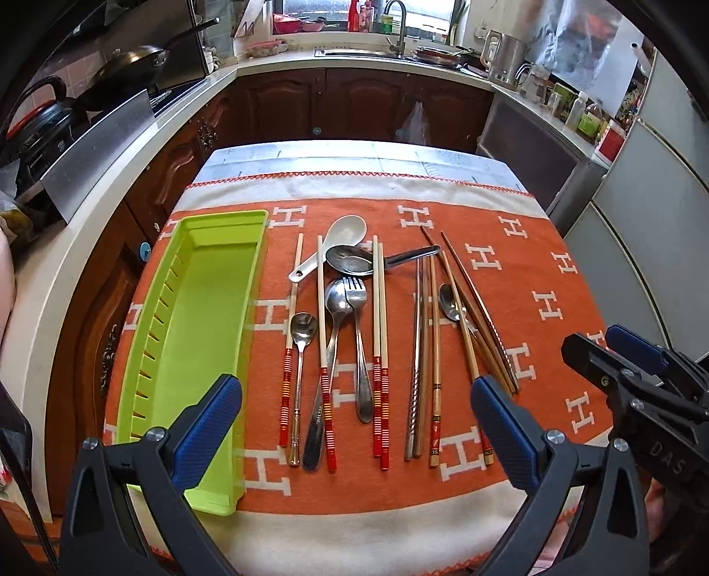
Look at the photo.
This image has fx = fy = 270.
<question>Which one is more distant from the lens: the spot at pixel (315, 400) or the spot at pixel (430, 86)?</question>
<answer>The spot at pixel (430, 86).</answer>
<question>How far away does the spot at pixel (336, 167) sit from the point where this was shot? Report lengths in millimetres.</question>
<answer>~421 mm.</answer>
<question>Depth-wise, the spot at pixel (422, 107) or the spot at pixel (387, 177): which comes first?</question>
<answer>The spot at pixel (387, 177).</answer>
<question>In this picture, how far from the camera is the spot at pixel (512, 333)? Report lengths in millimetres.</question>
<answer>~272 mm.</answer>
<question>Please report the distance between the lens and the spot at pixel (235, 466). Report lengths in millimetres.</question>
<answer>~161 mm.</answer>
